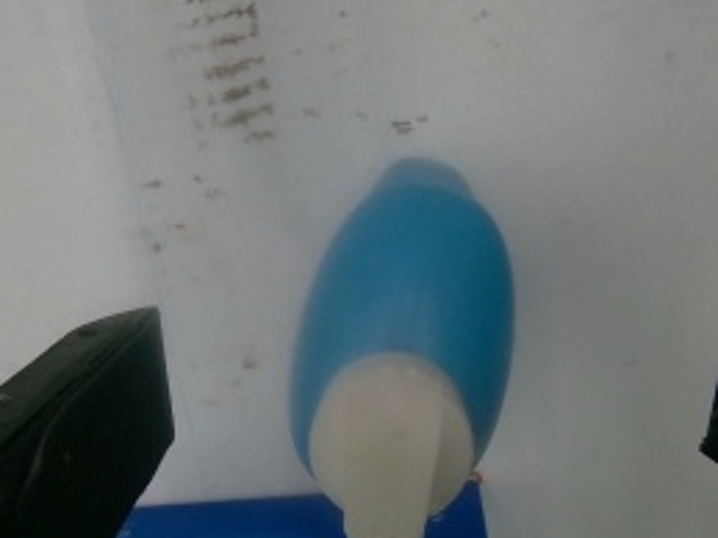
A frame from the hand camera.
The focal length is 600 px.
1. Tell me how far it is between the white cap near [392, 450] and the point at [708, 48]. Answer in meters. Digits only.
0.25
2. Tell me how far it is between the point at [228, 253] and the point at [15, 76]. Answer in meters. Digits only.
0.13
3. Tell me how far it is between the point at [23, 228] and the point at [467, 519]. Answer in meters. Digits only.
0.27
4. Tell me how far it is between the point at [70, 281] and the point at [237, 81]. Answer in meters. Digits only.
0.14
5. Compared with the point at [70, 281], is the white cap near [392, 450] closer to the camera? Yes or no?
yes
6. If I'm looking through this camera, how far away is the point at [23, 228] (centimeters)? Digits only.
31
